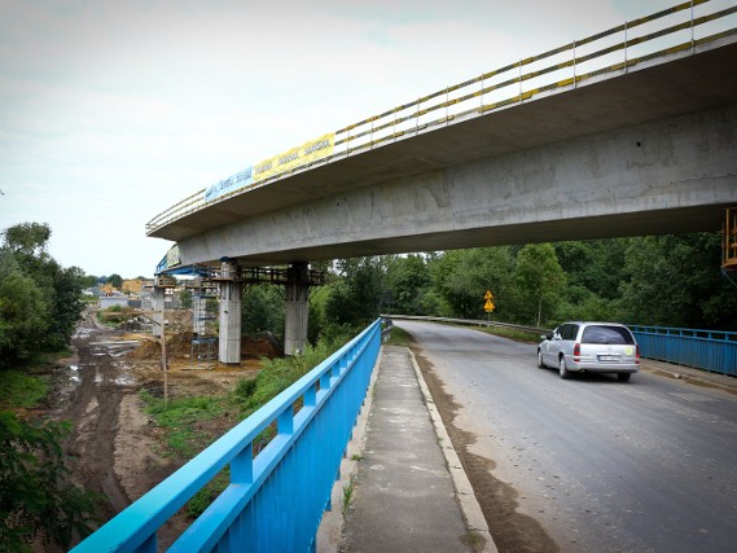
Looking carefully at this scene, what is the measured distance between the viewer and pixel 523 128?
14.5 metres

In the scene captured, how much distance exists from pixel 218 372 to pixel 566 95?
86.1 ft

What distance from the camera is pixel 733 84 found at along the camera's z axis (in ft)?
37.7

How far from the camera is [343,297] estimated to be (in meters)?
36.1

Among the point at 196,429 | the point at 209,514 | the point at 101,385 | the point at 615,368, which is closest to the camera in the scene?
the point at 209,514

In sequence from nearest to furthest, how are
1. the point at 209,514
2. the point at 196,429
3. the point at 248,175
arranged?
the point at 209,514, the point at 196,429, the point at 248,175

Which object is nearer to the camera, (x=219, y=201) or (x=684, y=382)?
(x=684, y=382)

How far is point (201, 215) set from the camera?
29362mm

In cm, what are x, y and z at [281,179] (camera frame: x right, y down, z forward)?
(-334, -374, 2079)

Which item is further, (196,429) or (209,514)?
(196,429)

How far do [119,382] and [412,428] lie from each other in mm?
24937

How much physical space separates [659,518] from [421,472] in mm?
2376

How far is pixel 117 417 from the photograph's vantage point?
2033cm

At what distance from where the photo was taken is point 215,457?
1834 mm

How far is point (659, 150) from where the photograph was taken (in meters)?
13.3

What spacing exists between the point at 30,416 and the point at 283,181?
13.2 metres

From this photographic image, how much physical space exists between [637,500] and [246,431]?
5.15 metres

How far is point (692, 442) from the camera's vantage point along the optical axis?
824cm

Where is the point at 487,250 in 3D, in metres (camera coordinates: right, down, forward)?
(12.23, -2.67, 56.08)

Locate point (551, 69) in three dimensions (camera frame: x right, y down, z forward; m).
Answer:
(4.37, -4.96, 13.10)

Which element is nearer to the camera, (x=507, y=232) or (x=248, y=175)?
(x=507, y=232)

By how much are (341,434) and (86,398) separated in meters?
22.7

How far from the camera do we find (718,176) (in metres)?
12.5
